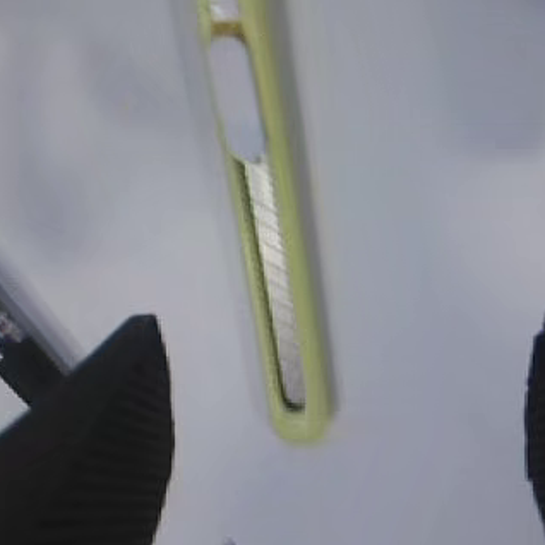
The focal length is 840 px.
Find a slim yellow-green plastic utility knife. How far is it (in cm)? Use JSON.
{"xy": [232, 2], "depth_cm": 18.1}
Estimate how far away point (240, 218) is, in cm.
19.7
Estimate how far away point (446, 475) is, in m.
0.21
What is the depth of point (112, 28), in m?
0.20
